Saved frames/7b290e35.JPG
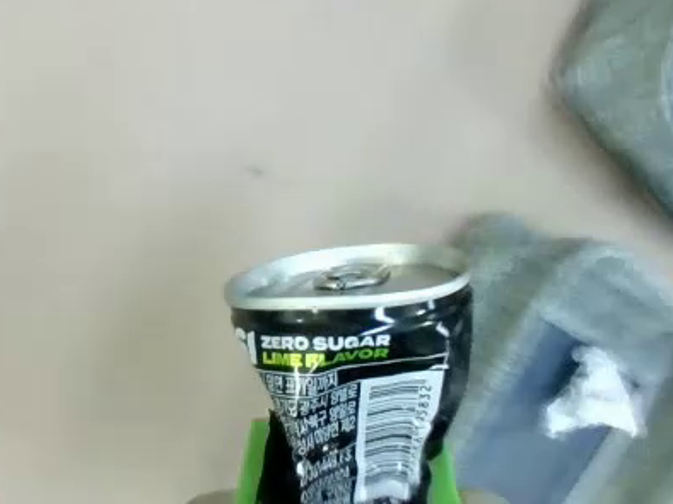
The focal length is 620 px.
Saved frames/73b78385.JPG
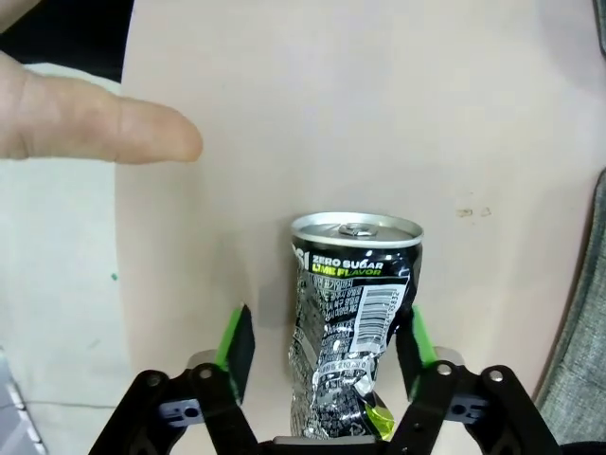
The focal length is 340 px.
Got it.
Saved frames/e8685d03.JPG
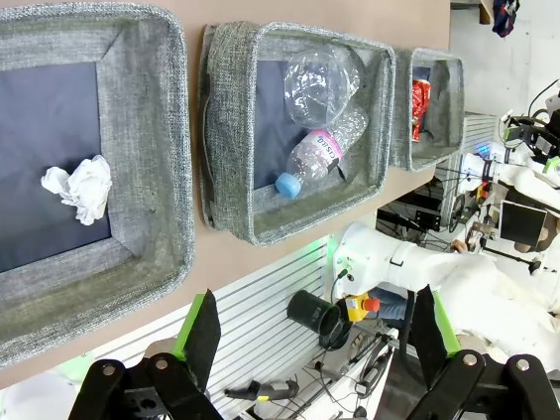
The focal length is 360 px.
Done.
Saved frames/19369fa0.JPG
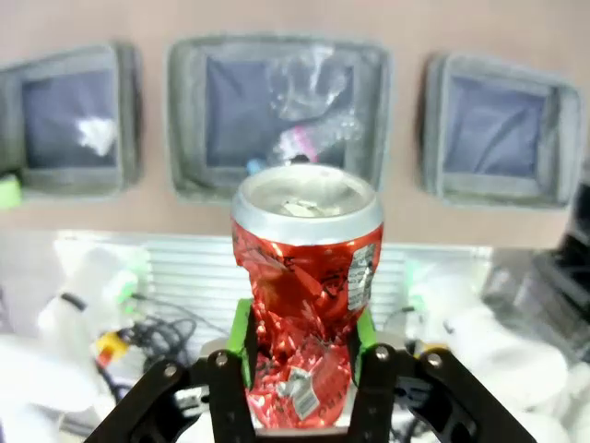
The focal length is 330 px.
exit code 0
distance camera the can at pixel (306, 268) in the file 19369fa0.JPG 4.1 inches
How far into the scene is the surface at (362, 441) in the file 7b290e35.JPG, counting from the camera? 4.5 inches
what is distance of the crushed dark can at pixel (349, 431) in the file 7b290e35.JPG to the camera 4.4 inches
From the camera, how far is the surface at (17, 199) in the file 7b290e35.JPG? 10.2 inches
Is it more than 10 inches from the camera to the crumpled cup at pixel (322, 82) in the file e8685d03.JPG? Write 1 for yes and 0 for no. 1
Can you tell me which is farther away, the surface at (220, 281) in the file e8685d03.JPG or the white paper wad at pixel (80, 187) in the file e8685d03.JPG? the surface at (220, 281) in the file e8685d03.JPG
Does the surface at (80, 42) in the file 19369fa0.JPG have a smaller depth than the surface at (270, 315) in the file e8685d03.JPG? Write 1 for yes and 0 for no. 1
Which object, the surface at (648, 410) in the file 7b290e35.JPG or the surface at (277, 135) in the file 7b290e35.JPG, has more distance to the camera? the surface at (648, 410) in the file 7b290e35.JPG
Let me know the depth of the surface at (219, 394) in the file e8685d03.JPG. 28.8 inches
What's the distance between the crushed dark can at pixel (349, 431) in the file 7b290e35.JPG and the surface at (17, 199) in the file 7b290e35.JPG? 8.5 inches
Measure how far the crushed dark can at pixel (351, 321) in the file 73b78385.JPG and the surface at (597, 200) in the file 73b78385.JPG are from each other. 7.5 inches
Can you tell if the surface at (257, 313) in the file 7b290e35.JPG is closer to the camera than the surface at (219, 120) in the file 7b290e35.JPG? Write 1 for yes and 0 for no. 1
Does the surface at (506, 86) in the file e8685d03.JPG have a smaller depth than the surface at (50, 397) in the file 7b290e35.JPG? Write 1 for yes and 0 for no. 0
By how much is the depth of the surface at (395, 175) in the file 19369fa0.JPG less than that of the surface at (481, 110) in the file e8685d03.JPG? 92.7 inches
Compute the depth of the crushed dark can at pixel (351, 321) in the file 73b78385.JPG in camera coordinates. 4.6 inches
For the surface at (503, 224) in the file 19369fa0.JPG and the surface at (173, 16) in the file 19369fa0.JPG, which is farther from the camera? the surface at (503, 224) in the file 19369fa0.JPG
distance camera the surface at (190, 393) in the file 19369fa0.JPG 3.8 inches
